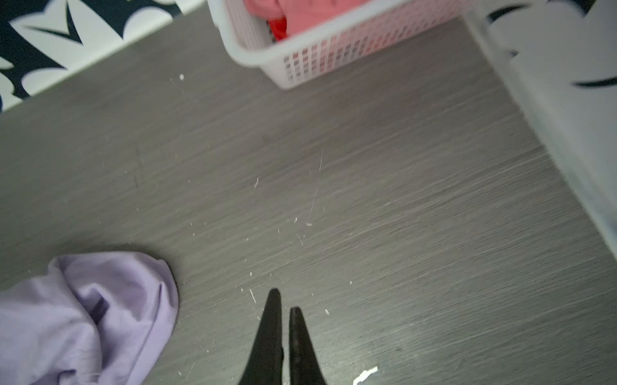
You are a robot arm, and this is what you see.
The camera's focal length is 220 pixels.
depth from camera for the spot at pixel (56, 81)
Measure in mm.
406 mm
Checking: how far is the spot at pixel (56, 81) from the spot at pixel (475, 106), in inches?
27 in
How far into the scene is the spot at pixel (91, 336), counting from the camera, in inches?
10 in
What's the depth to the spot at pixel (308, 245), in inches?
11 in
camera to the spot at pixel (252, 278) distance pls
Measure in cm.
27 cm
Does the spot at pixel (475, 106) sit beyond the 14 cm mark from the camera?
Yes
